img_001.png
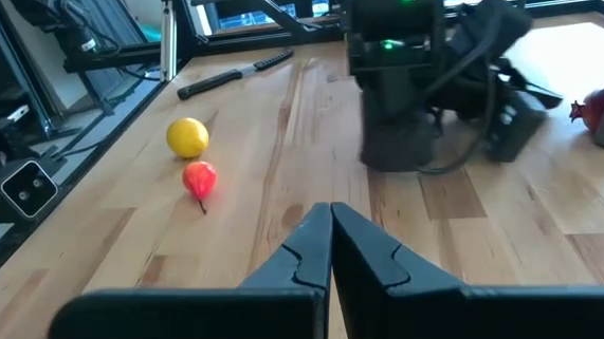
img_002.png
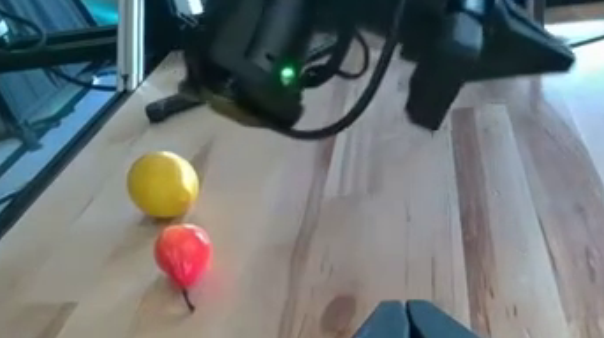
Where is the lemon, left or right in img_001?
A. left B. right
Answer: A. left
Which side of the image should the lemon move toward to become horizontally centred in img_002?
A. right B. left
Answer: A. right
